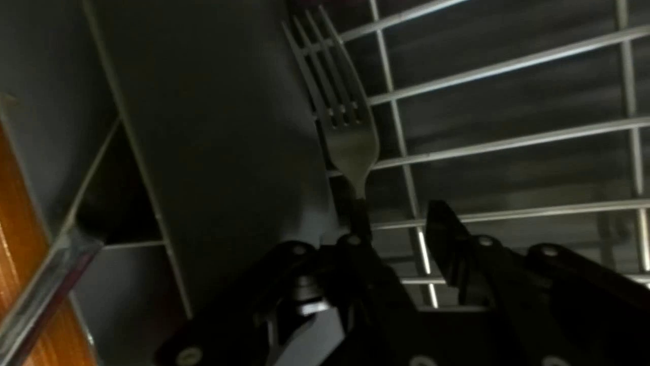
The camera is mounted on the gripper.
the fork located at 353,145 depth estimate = 18.0 centimetres
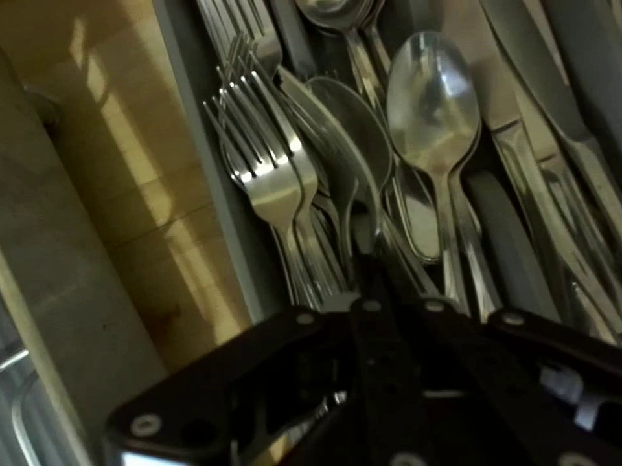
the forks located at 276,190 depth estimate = 22.3 centimetres
